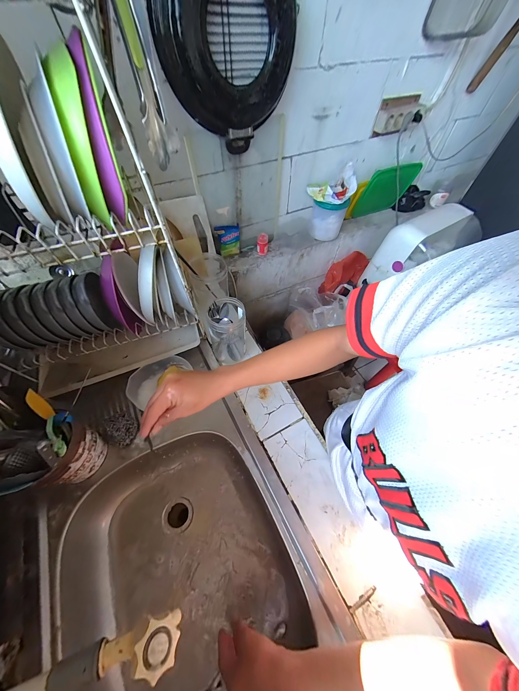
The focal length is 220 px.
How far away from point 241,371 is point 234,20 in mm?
796

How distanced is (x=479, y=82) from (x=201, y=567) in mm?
1819

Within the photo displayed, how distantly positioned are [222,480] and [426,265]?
0.603m

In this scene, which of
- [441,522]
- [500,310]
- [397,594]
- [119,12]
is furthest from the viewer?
[397,594]

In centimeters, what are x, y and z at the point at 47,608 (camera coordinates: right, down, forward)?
(-35.7, 44.2, 37.8)

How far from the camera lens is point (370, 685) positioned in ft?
0.862

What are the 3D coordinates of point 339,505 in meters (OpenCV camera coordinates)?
(0.163, 0.327, 0.458)

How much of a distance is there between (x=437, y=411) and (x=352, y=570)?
1.376 ft

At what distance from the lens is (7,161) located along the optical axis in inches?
10.75

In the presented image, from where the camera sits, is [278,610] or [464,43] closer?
[278,610]

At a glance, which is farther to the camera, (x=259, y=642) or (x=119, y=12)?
(x=259, y=642)

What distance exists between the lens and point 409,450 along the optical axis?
0.690ft

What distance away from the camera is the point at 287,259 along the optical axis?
967 millimetres

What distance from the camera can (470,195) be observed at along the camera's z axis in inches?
39.55

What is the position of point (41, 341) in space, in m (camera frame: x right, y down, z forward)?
(-0.483, -0.009, 0.496)

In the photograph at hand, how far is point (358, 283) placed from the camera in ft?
3.452

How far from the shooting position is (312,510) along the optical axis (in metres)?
0.450

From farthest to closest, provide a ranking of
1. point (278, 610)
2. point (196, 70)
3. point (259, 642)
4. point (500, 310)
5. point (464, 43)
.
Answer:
point (464, 43) → point (196, 70) → point (278, 610) → point (259, 642) → point (500, 310)

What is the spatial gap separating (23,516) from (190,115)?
95.6cm

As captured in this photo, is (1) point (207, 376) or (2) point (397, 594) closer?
(1) point (207, 376)

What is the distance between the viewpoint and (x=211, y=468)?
1.906 ft

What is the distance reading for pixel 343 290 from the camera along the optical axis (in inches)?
39.58

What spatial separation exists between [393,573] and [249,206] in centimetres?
107.5
